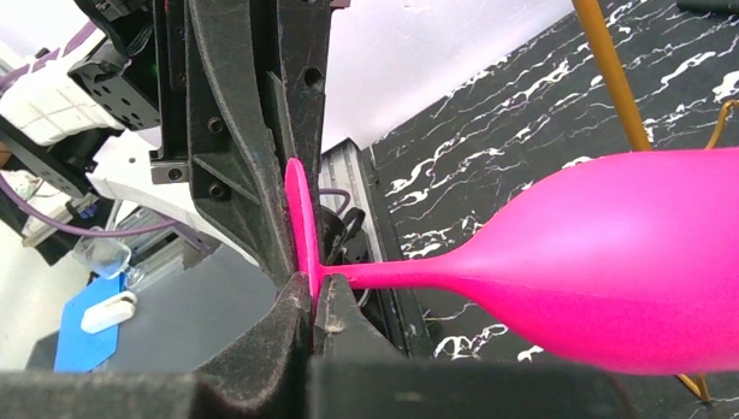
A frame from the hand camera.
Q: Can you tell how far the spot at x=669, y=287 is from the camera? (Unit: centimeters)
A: The spot at x=669, y=287 sits about 14.8 centimeters away.
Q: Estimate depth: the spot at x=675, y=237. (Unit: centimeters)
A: It's about 15.0 centimeters away.
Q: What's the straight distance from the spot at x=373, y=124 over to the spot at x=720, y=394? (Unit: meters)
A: approx 0.554 meters
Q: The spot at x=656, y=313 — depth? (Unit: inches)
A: The spot at x=656, y=313 sits about 5.9 inches away.
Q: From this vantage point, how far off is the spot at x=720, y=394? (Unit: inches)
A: The camera is 13.7 inches from the spot at x=720, y=394.
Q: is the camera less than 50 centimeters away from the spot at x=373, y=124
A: No.
